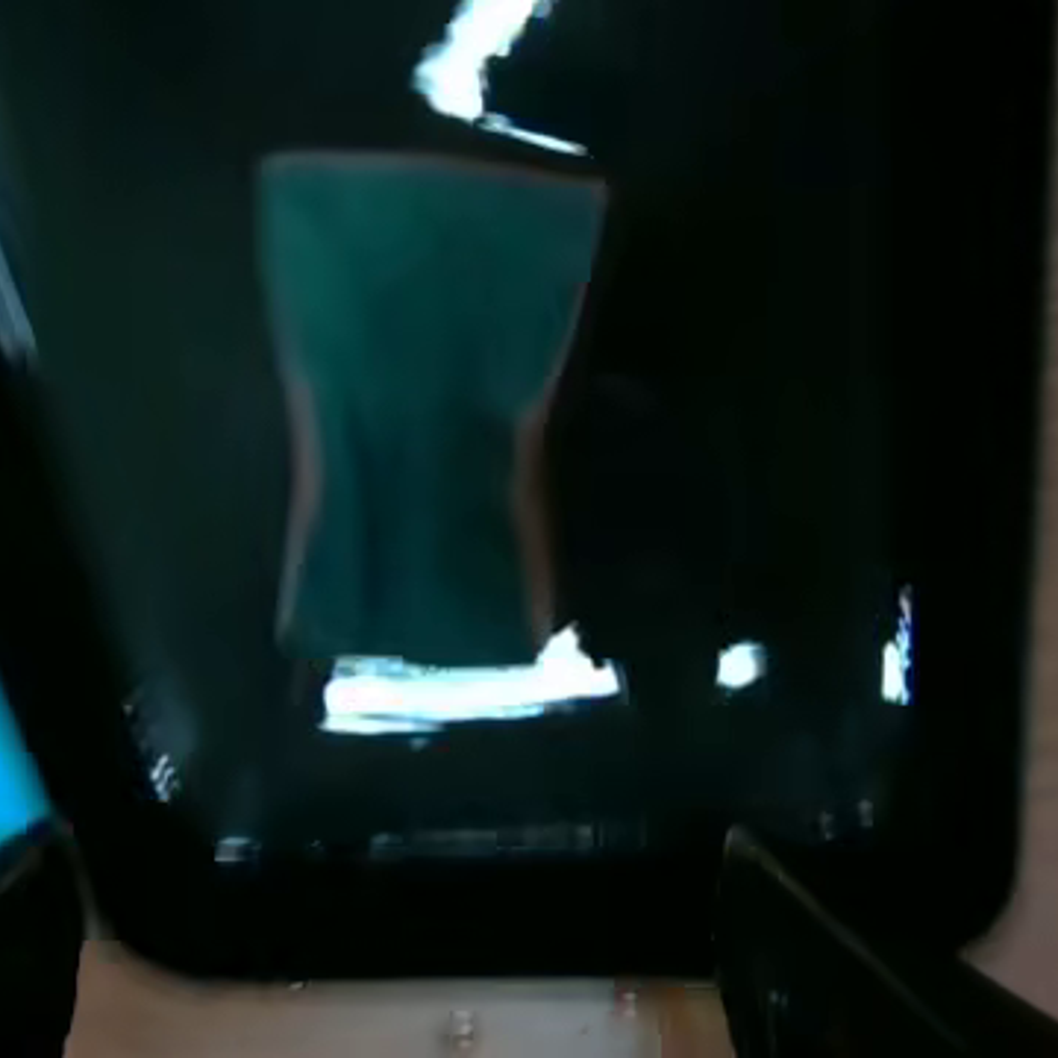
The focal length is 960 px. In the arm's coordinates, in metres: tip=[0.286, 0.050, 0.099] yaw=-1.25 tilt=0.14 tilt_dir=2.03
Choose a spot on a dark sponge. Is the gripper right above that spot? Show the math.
Dark sponge: pixel (418, 442)
Spot straight below the gripper: (467, 480)
Error right in the picture: about -0.009 m
Error up in the picture: about 0.007 m
Picture right, in the arm's axes = (cos(yaw), sin(yaw)) = (cos(-1.25), sin(-1.25)) = (0.315, -0.949)
Picture up, in the arm's axes = (-sin(yaw), cos(yaw)) = (0.949, 0.315)
Move = error right * picture right + error up * picture up = -0.009 * (0.315, -0.949) + 0.007 * (0.949, 0.315) = (0.004, 0.011) m
Goal = tip + move = (0.286, 0.050) + (0.004, 0.011) = (0.290, 0.061) m
Length of the move = sqrt(0.004^2 + 0.011^2) = 0.012 m
Lined up (within 0.02 m)? 0.012 < 0.02, so yes
